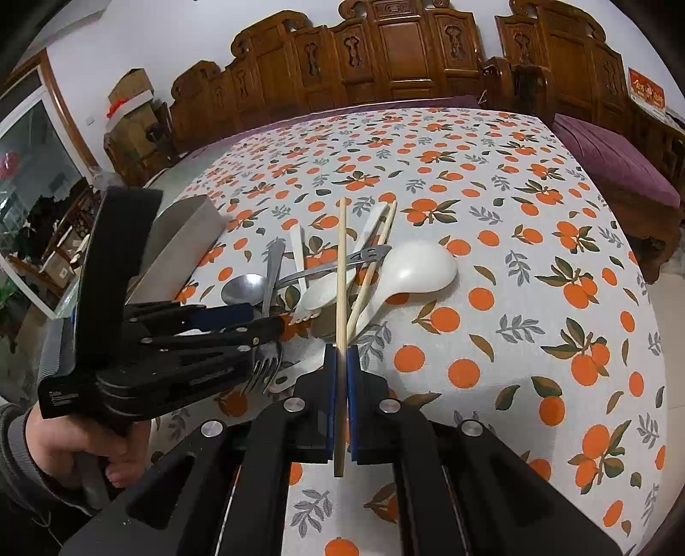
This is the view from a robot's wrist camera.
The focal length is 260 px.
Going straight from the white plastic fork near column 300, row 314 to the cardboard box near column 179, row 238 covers 20 centimeters.
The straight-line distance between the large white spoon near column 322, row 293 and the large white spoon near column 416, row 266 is 7 centimeters.
